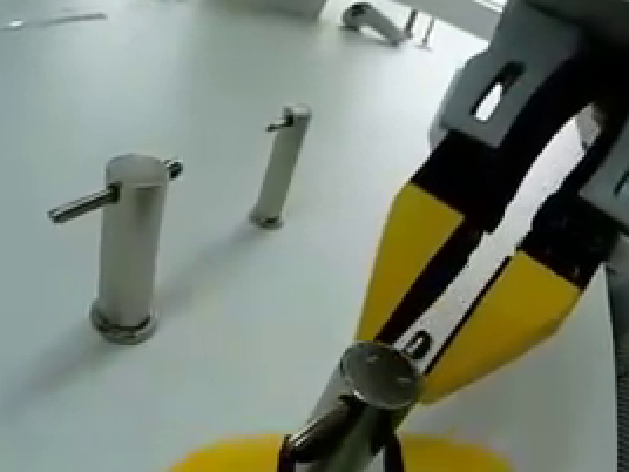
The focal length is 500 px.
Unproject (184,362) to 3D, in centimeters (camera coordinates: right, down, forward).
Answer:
(-4.6, 4.5, 16.9)

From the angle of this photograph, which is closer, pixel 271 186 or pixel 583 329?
pixel 271 186

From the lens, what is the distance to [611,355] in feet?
0.821

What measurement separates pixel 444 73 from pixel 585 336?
2.101 ft

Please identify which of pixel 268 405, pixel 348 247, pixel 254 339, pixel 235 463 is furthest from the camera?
pixel 348 247

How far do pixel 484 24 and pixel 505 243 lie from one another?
2168 millimetres

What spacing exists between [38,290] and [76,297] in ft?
0.052

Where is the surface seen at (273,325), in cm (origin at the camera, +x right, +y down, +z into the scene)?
(-1.7, 3.6, 19.9)

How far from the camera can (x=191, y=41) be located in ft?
1.625

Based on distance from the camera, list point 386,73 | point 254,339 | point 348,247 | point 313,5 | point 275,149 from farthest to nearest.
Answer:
point 313,5, point 386,73, point 348,247, point 275,149, point 254,339

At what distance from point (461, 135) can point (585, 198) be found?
1.59 inches

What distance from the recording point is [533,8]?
144mm

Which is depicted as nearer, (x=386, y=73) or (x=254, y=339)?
(x=254, y=339)

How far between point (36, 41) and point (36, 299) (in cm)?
33.3

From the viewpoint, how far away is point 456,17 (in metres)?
2.163

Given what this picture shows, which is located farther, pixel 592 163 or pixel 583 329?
pixel 583 329

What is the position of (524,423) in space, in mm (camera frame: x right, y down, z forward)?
(90, 82, 190)

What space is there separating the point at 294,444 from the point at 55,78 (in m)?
0.338

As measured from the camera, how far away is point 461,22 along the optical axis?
216.5cm

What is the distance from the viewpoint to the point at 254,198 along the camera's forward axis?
0.901 feet

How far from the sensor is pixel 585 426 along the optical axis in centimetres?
19.6

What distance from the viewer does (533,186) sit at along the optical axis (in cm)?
45.0

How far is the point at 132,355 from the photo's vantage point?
163 millimetres
